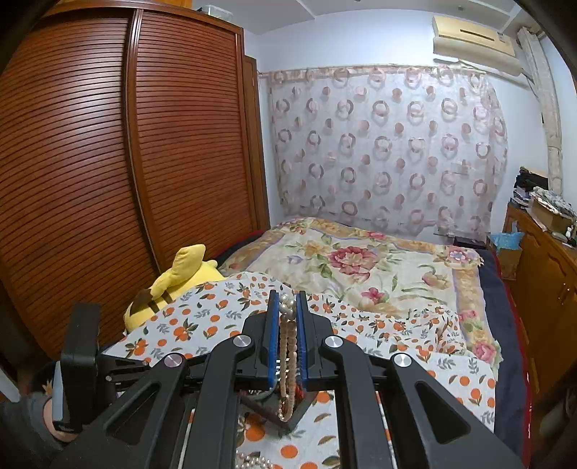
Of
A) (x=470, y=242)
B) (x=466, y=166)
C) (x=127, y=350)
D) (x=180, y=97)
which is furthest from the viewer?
(x=470, y=242)

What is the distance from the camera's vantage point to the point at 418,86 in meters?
1.277

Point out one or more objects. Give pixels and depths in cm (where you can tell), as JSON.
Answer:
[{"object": "wooden wardrobe", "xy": [108, 162], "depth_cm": 60.0}, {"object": "cream pearl necklace", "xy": [287, 346]}, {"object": "floral bedspread", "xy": [361, 267], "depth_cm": 105.8}]

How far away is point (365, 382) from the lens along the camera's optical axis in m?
0.057

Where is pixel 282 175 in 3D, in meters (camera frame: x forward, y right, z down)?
(2.287, -0.052, -0.718)

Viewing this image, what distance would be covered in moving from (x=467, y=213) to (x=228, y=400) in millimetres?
2179

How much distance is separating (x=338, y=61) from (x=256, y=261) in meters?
1.919

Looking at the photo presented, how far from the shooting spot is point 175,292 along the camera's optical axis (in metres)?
0.649

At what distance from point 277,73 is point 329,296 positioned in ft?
7.140

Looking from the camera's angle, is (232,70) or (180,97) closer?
(180,97)

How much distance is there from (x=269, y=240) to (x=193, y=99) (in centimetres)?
88.0

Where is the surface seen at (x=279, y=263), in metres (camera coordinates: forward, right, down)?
(1.089, -0.037, 0.100)

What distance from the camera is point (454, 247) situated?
3.577 ft

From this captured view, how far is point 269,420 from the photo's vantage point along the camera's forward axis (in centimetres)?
23.2

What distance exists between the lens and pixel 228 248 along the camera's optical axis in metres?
1.258

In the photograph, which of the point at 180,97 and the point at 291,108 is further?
the point at 291,108

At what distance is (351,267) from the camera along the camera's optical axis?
3.494 ft

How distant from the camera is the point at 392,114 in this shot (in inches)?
59.84
